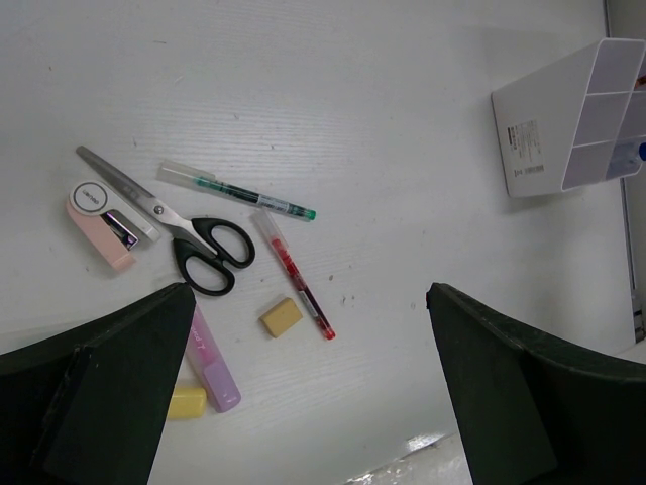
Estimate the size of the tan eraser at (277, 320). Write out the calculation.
Real span ≈ 3.2 cm
Edges: (267, 328), (296, 306)
Span in pixels = √((296 - 267)² + (328 - 306)²) = 36 px
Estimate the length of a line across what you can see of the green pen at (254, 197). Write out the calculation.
Real span ≈ 14.1 cm
Edges: (160, 168), (315, 216)
Span in pixels = √((315 - 160)² + (216 - 168)²) = 162 px
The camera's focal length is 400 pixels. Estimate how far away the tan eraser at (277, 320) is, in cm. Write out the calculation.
Distance = focal length × real span / span in pixels = 400 × 3.2 / 36 = 35.6 cm
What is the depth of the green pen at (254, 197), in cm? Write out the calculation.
Distance = focal length × real span / span in pixels = 400 × 14.1 / 162 = 34.8 cm
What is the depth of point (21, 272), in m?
0.27
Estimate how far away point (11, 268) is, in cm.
27.2
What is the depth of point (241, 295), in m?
0.35
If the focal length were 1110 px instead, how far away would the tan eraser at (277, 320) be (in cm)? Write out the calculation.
Distance = focal length × real span / span in pixels = 1110 × 3.2 / 36 = 98.7 cm
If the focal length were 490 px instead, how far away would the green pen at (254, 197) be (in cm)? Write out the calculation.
Distance = focal length × real span / span in pixels = 490 × 14.1 / 162 = 42.6 cm
